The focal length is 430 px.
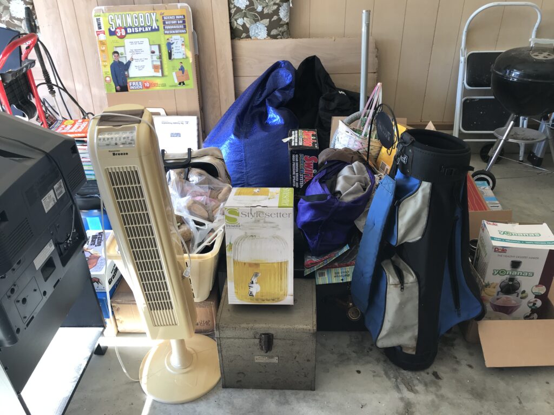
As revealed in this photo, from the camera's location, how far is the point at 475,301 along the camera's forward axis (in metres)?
1.53

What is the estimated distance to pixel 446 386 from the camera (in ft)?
5.05

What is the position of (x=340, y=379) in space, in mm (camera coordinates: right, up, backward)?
(230, -627, -1571)

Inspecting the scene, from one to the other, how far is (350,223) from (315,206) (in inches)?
6.9

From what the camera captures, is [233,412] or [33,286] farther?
[233,412]

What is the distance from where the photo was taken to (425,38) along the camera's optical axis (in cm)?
278

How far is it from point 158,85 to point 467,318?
7.26 feet

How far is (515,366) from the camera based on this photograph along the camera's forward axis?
158 centimetres

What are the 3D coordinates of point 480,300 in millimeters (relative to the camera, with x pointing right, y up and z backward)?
(723, -330, -1531)

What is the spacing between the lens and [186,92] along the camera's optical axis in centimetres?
277

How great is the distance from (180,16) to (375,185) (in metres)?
1.66

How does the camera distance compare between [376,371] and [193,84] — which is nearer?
[376,371]

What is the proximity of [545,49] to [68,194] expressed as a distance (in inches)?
87.1

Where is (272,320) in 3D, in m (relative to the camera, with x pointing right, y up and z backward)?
(-0.02, -0.38, -1.45)

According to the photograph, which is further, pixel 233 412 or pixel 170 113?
pixel 170 113

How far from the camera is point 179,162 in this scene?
1735mm

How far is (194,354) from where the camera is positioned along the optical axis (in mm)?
1615

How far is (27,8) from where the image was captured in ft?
8.15

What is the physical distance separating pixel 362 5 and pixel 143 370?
238 centimetres

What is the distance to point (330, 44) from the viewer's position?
8.84ft

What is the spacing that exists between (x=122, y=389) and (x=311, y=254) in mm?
843

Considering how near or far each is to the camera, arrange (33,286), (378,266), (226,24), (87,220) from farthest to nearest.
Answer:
(226,24) → (87,220) → (378,266) → (33,286)

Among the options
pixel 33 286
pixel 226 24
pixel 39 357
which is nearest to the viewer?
pixel 33 286
